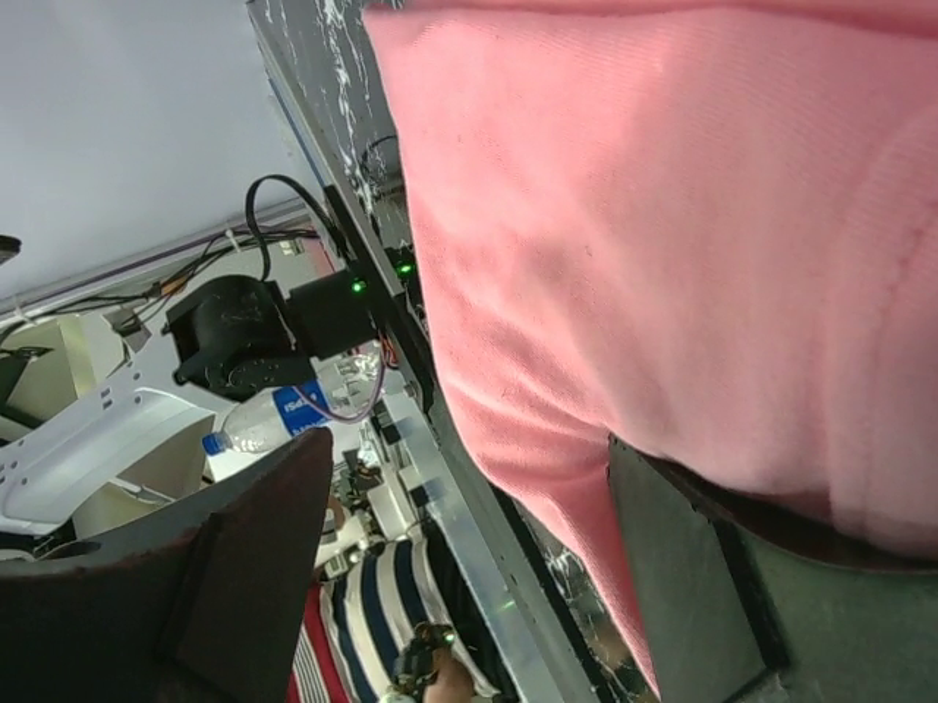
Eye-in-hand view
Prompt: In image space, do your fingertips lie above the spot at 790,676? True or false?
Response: True.

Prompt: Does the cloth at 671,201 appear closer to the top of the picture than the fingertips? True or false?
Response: True.

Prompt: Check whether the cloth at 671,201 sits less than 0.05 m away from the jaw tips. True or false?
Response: False.

